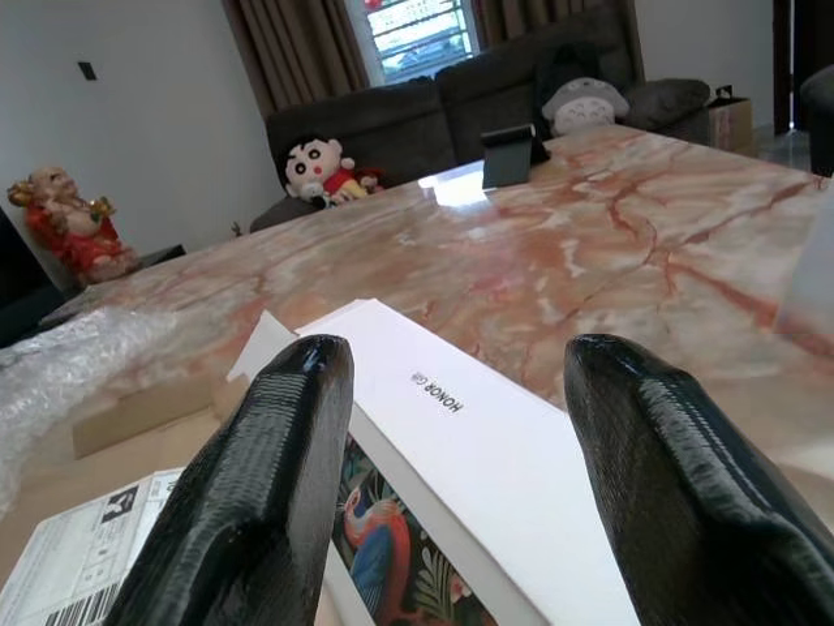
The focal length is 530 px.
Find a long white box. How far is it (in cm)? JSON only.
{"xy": [456, 429], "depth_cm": 20.7}
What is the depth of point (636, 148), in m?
0.667
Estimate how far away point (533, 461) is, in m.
0.179
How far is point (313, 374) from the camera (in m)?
0.077
